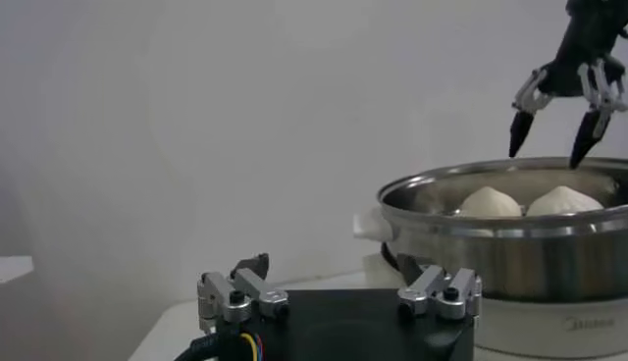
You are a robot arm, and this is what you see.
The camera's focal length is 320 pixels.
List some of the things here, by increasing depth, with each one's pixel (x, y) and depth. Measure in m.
1. stainless steel steamer pot: [583, 257], 0.244 m
2. white electric cooker base: [581, 331], 0.262 m
3. white steamed bun: [562, 199], 0.356 m
4. white steamed bun: [487, 202], 0.416 m

